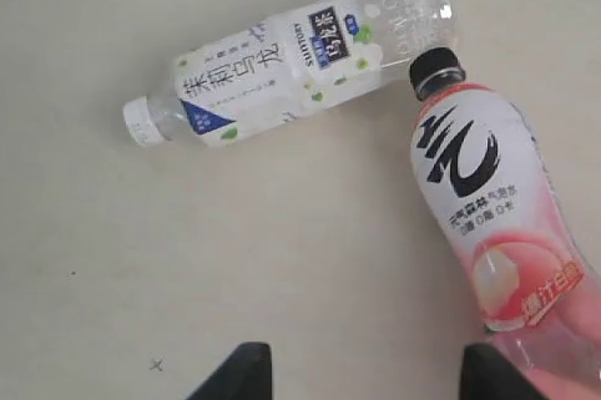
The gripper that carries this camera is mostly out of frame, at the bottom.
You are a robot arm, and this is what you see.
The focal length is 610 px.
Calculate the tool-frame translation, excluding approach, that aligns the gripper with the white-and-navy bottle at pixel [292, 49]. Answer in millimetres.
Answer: The gripper should go 41 mm left and 40 mm up.
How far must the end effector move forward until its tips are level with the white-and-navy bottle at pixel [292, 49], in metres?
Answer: 0.273 m more.
